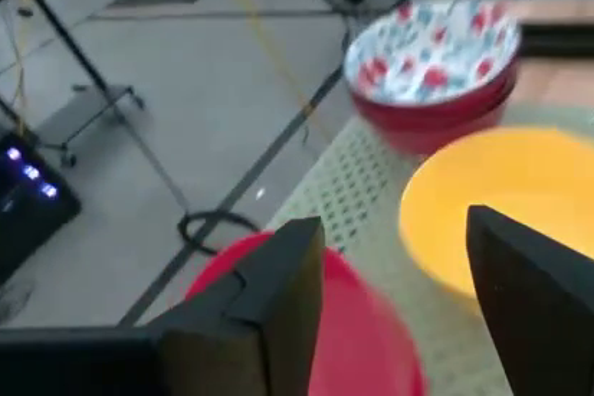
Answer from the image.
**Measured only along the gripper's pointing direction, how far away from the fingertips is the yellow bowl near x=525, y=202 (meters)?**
0.161

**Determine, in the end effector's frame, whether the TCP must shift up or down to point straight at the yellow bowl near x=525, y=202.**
down

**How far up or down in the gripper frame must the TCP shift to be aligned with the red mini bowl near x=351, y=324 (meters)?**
down: 0.078

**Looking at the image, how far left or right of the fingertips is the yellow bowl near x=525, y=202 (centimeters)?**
right: 9.9

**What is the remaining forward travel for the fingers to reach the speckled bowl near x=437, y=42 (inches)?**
10.1

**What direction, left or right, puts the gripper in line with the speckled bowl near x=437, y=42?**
right

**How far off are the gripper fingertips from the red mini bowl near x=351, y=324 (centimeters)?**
9.5

